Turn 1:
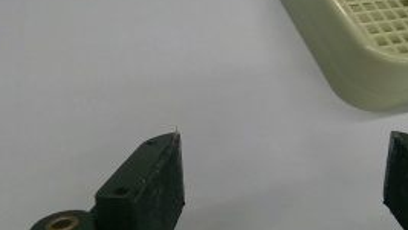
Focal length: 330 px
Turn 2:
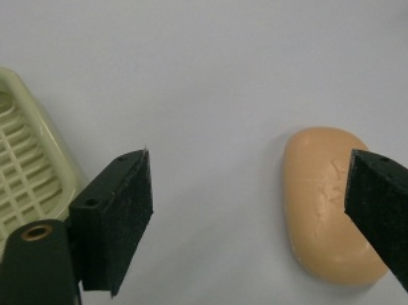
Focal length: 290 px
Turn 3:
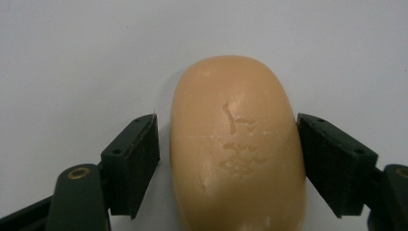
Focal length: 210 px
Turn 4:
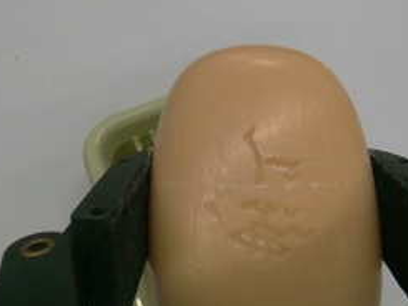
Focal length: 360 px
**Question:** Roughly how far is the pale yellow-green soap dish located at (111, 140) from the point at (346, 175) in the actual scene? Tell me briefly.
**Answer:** I'd say 12 centimeters.

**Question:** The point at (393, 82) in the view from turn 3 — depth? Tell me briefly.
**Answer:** Maybe 12 centimeters.

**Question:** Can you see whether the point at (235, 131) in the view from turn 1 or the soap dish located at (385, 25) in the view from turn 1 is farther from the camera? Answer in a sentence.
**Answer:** The soap dish located at (385, 25) in the view from turn 1 is the more distant one.

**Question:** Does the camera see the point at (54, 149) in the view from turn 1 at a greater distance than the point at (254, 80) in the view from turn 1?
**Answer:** no

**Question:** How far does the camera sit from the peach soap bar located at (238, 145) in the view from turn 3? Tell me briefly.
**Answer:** It's 8 centimeters away.

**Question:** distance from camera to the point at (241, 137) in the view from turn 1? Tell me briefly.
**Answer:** Close to 15 centimeters.

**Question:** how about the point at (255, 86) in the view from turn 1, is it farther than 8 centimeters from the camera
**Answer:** yes

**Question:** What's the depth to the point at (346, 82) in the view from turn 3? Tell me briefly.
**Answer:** Roughly 12 centimeters.

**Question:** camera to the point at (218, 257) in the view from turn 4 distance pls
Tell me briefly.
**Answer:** About 7 centimeters from the camera.

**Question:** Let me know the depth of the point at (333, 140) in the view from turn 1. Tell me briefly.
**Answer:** Its depth is about 15 centimeters.

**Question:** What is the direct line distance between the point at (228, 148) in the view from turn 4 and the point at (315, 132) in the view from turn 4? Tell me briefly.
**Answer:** I get 2 centimeters.

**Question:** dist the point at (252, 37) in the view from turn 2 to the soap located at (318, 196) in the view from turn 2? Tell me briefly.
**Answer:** 16 centimeters

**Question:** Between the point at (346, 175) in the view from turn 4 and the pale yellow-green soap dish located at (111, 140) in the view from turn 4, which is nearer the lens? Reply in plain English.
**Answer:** Going with the point at (346, 175) in the view from turn 4.

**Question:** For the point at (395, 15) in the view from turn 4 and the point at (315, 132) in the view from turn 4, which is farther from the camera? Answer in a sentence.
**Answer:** My answer is the point at (395, 15) in the view from turn 4.

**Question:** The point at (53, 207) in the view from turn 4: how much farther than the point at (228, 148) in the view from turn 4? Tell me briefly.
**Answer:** Around 10 centimeters, I think.

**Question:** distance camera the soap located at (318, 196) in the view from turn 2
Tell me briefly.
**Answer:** That's 15 centimeters.

